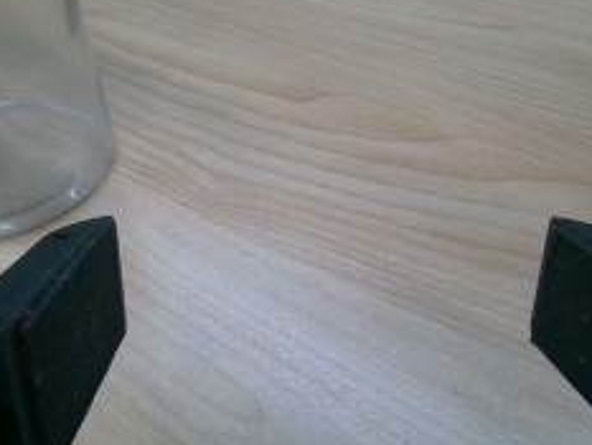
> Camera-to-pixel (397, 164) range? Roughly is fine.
20 centimeters
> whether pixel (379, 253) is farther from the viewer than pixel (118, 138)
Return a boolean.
false
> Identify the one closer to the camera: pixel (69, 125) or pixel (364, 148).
pixel (69, 125)
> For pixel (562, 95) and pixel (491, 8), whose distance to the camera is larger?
pixel (491, 8)
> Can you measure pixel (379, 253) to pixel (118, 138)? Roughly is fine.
11 centimeters
